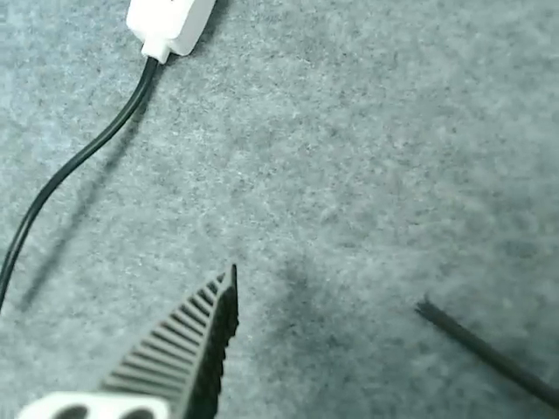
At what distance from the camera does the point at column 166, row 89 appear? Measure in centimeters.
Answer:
Looks like 18.6 centimeters.
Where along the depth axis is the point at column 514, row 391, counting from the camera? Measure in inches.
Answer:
Looks like 5.3 inches.
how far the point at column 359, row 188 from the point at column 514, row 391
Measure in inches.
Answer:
approx 3.5 inches
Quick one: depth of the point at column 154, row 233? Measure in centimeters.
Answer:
Roughly 16.5 centimeters from the viewpoint.
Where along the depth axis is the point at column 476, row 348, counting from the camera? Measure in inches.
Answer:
It's 5.4 inches away.
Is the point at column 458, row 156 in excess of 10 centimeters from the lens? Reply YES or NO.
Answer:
YES.
